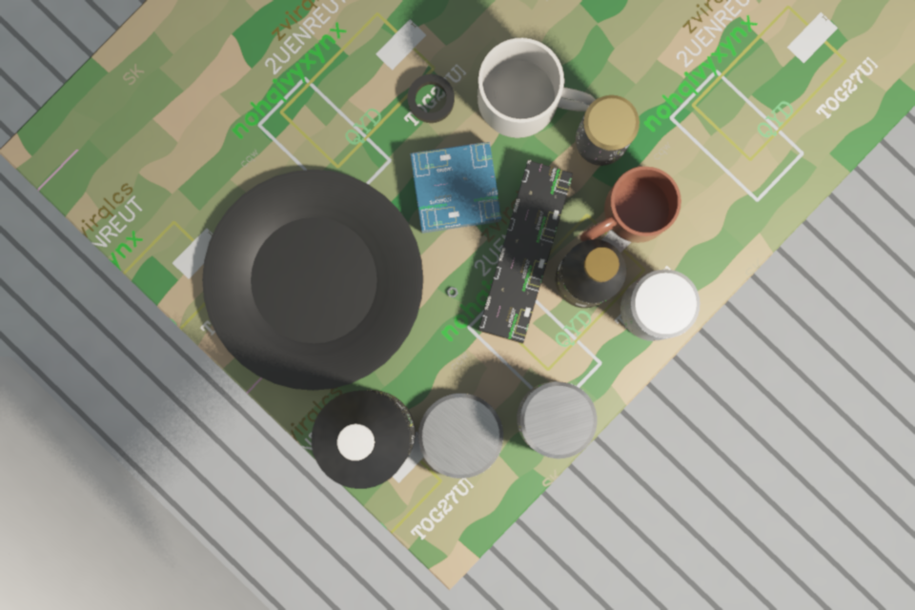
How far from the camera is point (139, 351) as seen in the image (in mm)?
2804

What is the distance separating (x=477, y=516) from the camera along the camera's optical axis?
6.168ft

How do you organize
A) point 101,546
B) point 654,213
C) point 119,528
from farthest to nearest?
1. point 119,528
2. point 101,546
3. point 654,213

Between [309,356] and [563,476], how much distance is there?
991 millimetres

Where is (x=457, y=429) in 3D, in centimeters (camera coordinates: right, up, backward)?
(0.0, -12.4, -184.9)

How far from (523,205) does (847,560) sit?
1176 mm

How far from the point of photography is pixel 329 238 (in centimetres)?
188.8

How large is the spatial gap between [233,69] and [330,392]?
346 millimetres

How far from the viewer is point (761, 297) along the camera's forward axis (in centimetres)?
280.7

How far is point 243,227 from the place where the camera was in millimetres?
1882

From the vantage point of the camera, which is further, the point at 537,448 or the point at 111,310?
the point at 111,310

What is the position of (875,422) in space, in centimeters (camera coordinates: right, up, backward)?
(63.2, -17.8, -279.9)

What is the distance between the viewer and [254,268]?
6.190 ft

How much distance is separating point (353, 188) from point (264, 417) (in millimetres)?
980

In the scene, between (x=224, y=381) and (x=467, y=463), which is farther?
(x=224, y=381)

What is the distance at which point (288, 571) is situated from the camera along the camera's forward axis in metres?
2.79

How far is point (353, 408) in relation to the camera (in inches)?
63.93
